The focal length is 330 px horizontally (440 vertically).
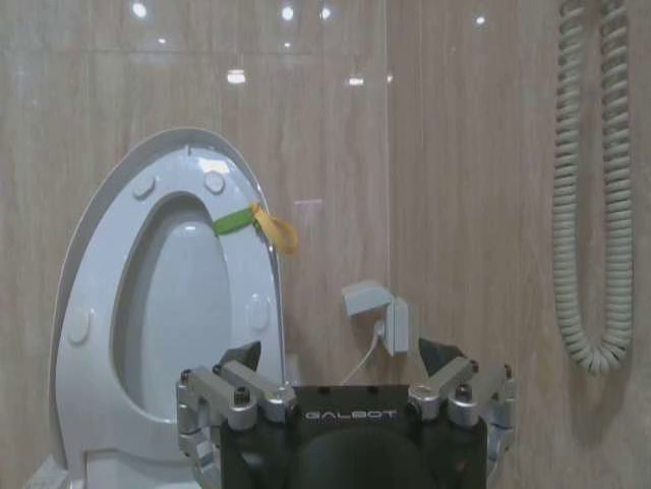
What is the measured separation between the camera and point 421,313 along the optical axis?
2.246ft

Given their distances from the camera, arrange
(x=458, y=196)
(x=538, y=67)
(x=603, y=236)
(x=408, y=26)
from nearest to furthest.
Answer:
(x=603, y=236), (x=538, y=67), (x=458, y=196), (x=408, y=26)

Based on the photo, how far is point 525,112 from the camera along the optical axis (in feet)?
1.203

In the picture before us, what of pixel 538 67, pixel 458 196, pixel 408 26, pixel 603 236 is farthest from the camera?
pixel 408 26

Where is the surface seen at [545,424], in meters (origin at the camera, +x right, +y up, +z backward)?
(0.227, -0.139, -0.336)

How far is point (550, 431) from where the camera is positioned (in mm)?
330

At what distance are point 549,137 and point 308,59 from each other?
70.8 cm

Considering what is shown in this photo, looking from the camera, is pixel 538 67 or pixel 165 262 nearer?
pixel 538 67

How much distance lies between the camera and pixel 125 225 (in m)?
0.590

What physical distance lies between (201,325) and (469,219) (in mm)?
490

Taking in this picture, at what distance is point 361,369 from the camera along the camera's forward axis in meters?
0.898

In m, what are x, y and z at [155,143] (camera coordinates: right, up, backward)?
(-0.346, 0.156, -0.645)

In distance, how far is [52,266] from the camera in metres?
0.821

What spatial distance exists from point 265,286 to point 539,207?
411 millimetres

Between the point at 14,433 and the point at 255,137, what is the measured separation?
0.814 meters

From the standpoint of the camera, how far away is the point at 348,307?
80.0 centimetres

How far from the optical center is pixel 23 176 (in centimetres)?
81.9

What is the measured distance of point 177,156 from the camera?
645 millimetres

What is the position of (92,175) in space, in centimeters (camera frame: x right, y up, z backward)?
(-61.7, 14.0, -83.9)

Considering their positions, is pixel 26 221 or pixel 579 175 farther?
pixel 26 221

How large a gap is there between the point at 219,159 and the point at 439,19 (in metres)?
0.459

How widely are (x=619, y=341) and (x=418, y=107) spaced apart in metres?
0.532

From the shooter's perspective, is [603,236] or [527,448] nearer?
[603,236]
